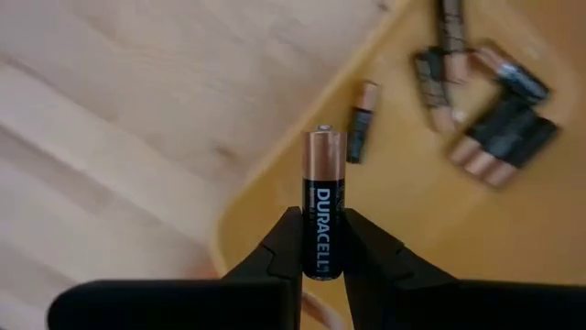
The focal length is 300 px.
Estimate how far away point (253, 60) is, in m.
0.181
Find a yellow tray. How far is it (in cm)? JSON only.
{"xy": [507, 234], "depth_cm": 18.3}
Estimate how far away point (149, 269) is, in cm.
23.2
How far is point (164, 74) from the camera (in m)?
0.187
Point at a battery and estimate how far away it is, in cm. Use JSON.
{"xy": [324, 141], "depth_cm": 8.8}
